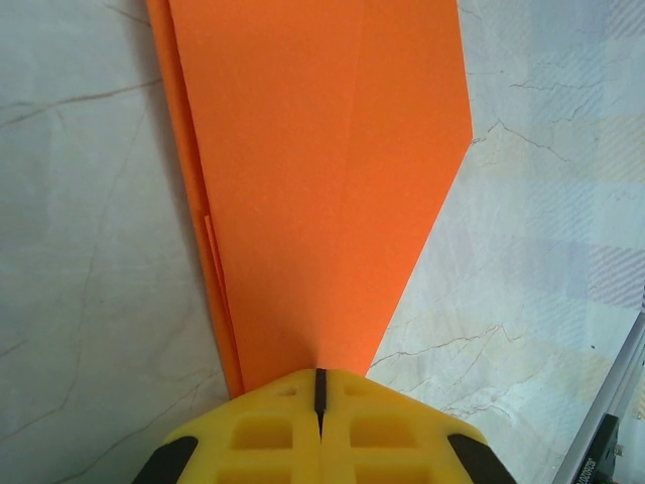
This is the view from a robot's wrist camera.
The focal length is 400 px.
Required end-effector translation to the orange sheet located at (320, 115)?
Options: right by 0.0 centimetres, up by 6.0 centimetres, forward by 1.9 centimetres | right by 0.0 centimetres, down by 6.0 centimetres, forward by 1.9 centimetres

right by 0.0 centimetres, up by 6.0 centimetres, forward by 1.9 centimetres

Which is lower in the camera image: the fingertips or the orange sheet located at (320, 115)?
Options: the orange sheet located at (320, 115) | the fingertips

the fingertips

